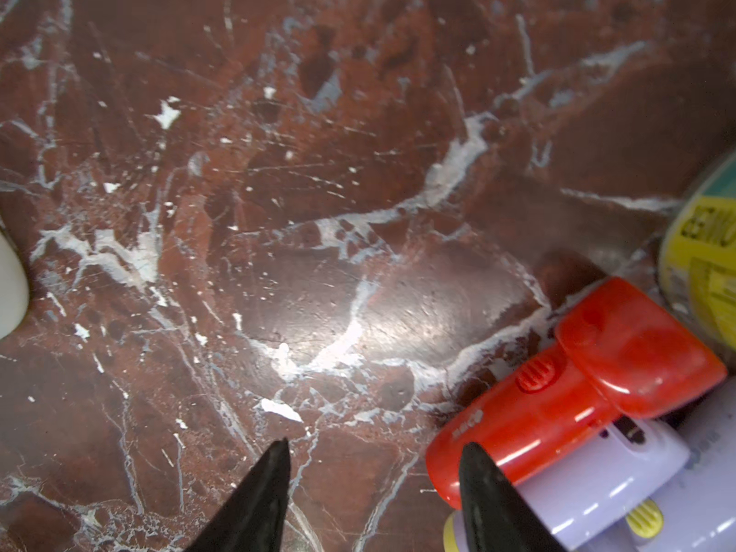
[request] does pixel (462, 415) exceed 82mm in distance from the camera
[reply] yes
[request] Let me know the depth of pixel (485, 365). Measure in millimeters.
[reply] ~161mm
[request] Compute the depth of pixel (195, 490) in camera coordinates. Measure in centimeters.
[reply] ~22.9cm
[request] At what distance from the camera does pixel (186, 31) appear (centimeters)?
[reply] ~13.4cm
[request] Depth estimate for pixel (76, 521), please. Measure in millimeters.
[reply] ~267mm
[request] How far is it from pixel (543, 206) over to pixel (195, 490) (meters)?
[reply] ~0.283m
